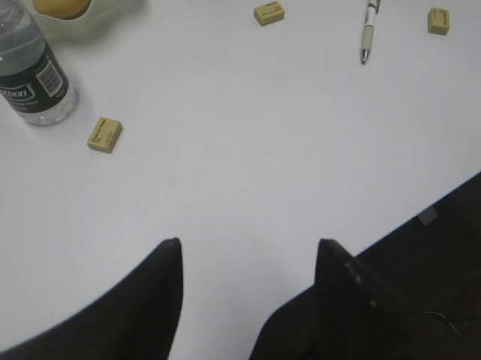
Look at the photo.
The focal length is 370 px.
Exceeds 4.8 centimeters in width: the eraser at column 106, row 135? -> No
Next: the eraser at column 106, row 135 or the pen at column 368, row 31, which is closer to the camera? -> The closer one is the eraser.
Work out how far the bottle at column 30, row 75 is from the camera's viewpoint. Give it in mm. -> Depth: 318 millimeters.
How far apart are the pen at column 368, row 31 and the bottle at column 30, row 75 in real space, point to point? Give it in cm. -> My estimate is 36.6 centimeters.
